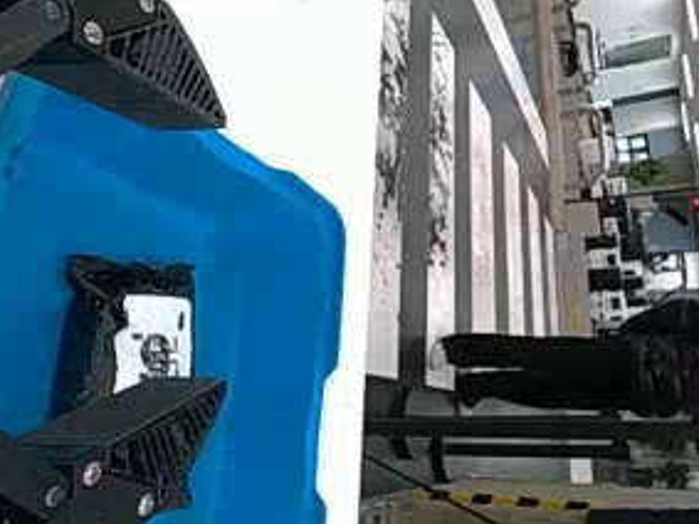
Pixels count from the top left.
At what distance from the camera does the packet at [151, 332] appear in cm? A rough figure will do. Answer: 30 cm
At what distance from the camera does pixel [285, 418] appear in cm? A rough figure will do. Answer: 38 cm
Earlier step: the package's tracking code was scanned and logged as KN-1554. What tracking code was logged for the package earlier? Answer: KN-1554
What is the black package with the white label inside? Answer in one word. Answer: Bin
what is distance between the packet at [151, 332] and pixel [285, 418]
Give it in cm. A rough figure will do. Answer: 12 cm
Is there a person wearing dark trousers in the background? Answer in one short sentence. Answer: Yes, a person in dark trousers is standing in the background.
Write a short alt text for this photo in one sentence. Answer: A black robot gripper reaches over a blue bin holding a black package with a white label.
